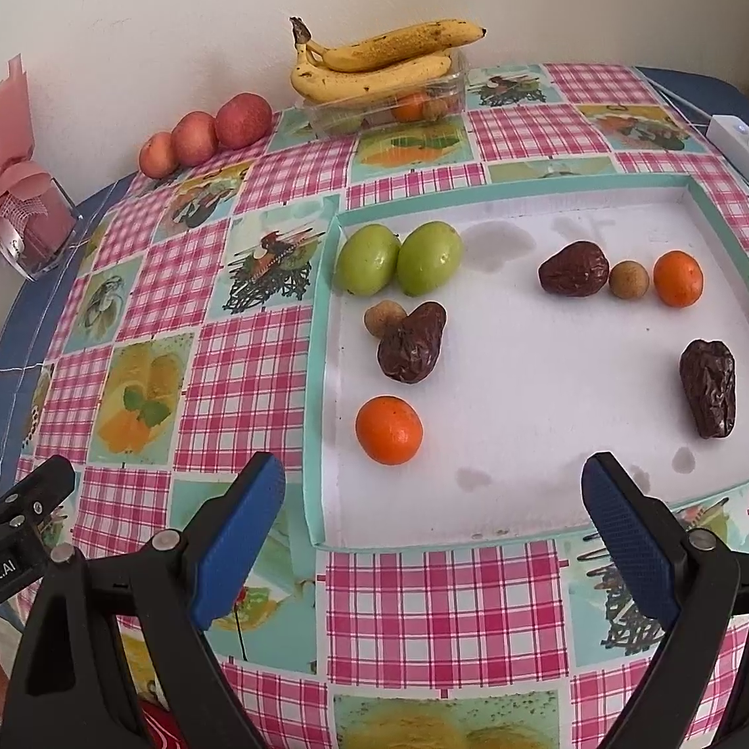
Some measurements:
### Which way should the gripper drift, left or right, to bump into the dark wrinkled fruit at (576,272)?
right

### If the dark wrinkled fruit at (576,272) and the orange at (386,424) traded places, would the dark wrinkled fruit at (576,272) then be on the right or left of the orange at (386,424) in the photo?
left

